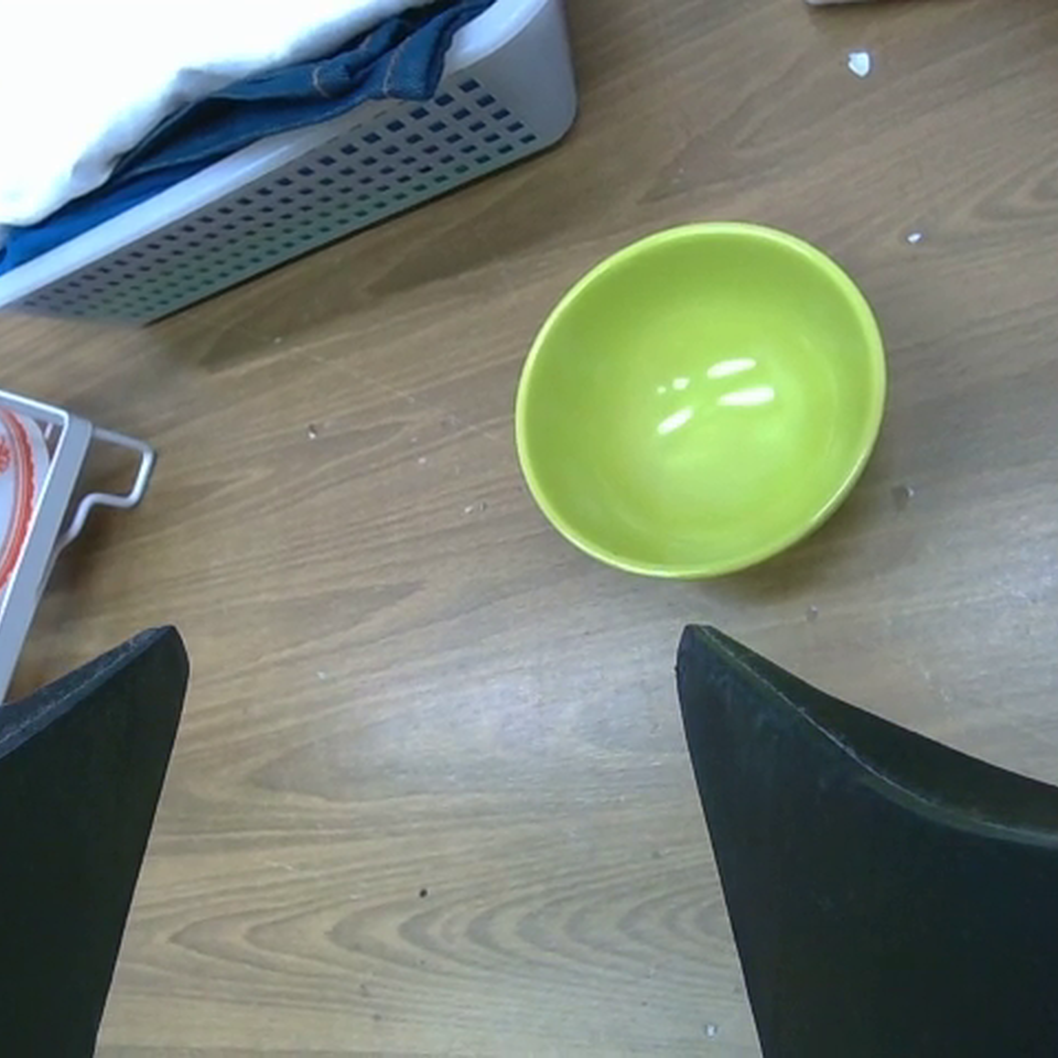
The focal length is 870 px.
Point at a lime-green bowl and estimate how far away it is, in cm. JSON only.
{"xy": [699, 397], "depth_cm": 29.7}
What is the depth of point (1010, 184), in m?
0.28
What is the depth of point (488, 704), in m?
0.34
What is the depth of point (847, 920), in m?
0.08
